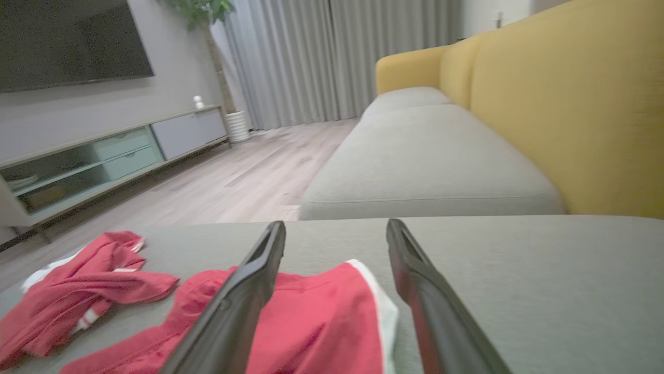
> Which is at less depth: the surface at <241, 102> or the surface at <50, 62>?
surface at <50, 62>
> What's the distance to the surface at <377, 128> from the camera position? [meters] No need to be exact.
1.0
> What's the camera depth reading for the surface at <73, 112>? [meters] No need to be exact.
1.8
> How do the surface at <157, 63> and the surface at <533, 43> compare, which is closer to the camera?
surface at <533, 43>
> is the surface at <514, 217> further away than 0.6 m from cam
no
